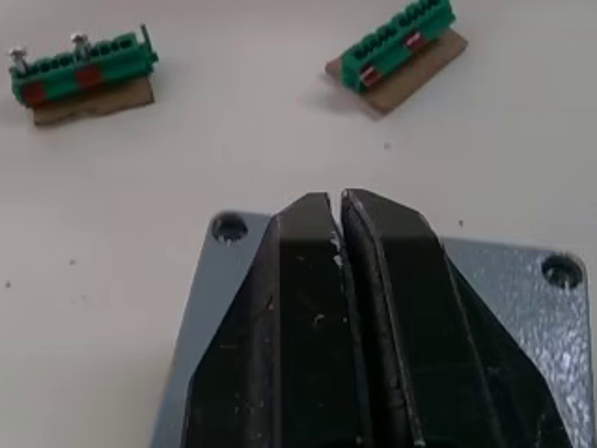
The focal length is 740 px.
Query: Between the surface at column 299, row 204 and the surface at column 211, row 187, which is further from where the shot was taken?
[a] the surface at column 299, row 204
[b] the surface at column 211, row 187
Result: b
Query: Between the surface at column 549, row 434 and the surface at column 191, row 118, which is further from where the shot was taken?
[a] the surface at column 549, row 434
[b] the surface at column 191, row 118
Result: b
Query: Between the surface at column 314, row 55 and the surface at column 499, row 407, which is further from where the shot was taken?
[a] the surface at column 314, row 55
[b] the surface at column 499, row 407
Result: a
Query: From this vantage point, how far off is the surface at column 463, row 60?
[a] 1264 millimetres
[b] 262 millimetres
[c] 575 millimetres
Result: b
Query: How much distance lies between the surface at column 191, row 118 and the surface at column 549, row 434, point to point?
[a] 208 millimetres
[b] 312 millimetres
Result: a
